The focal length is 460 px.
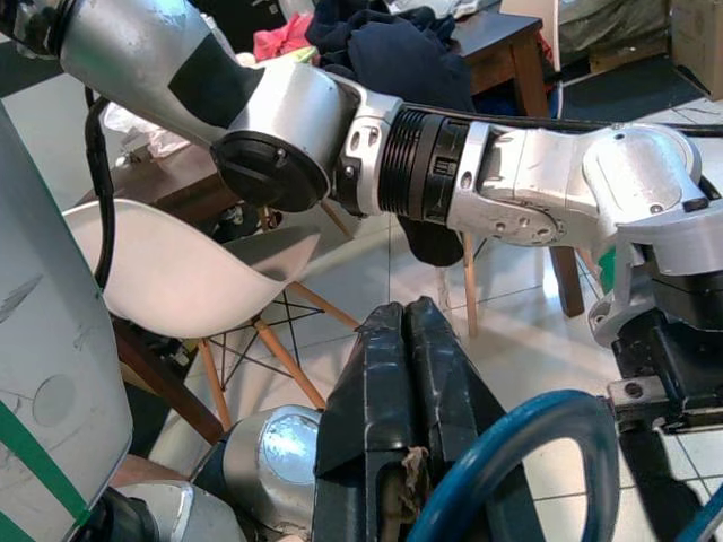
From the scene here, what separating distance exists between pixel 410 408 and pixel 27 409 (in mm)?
182

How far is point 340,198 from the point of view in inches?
10.48

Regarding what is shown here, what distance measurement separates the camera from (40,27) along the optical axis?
0.21 metres

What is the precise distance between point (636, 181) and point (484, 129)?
0.08 m

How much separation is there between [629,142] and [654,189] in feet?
0.09

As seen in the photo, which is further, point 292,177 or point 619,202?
point 292,177

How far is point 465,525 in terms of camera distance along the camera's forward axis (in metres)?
0.07

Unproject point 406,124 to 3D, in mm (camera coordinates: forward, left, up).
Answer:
(245, -23, 77)

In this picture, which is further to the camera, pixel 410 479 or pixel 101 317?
pixel 101 317

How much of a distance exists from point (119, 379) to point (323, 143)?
0.17 metres

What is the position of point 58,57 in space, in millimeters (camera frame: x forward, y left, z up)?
(220, 151, 103)

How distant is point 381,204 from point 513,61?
746mm

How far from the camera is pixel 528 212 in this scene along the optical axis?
232 mm

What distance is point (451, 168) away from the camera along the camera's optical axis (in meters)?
0.24

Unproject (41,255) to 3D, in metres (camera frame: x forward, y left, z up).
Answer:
(0.186, 0.135, 0.004)

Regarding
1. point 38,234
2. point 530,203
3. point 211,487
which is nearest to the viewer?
point 38,234

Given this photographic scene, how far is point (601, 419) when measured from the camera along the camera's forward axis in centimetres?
7.0

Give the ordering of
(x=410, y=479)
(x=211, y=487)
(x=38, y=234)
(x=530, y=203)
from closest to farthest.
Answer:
(x=410, y=479) < (x=38, y=234) < (x=530, y=203) < (x=211, y=487)

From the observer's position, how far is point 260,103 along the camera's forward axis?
0.778 feet

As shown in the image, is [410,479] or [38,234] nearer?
[410,479]

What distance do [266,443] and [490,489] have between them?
0.32 metres

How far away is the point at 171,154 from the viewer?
3.987 ft

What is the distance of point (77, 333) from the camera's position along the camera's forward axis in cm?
20.4
